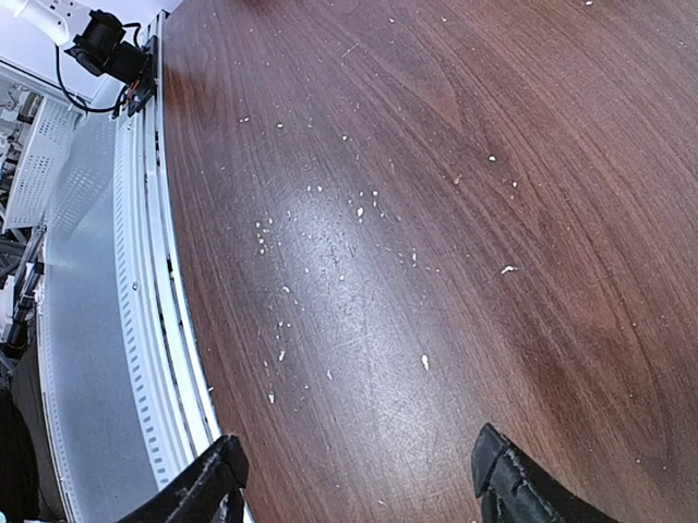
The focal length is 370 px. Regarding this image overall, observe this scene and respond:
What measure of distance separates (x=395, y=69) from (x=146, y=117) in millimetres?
395

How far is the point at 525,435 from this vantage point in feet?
0.54

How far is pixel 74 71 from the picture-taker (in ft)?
1.93

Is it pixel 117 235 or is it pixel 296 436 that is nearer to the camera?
pixel 296 436

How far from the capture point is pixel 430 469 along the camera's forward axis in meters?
0.18

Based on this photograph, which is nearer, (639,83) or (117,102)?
(639,83)

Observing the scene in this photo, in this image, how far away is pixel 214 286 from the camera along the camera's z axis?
0.981 feet

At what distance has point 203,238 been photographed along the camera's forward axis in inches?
12.57

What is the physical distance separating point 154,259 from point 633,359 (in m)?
0.41

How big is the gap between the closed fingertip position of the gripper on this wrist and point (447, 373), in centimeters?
11.3

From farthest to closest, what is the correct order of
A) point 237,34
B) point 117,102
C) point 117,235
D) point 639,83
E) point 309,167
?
point 117,102 > point 117,235 > point 237,34 > point 309,167 > point 639,83

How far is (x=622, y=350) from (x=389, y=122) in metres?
0.20

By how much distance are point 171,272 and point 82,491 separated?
16.98 inches

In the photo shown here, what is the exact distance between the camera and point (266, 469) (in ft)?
0.78

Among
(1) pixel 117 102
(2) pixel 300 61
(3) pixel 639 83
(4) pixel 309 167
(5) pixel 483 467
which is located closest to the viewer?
(5) pixel 483 467

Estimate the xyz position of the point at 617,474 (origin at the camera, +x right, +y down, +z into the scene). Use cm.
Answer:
(13.6, 11.1, 13.5)

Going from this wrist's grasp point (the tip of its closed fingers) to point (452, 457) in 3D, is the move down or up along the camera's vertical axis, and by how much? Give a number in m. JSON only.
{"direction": "down", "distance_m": 0.056}

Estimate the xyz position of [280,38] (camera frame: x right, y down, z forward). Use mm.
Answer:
(-76, -229, 332)

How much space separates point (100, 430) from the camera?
0.37 m

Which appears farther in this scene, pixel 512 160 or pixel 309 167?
pixel 309 167

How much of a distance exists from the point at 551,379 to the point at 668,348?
6.6cm

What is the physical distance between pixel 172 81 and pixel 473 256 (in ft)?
1.56

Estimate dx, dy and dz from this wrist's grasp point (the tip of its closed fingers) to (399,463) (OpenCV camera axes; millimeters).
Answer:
(25, 66, 102)

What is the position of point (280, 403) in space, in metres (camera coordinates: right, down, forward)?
(-0.052, 0.101, 0.243)

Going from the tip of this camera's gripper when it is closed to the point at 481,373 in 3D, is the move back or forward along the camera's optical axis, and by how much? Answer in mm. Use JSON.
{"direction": "forward", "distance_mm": 92}

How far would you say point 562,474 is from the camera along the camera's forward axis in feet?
0.49

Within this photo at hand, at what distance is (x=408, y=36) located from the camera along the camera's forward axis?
25.2 centimetres
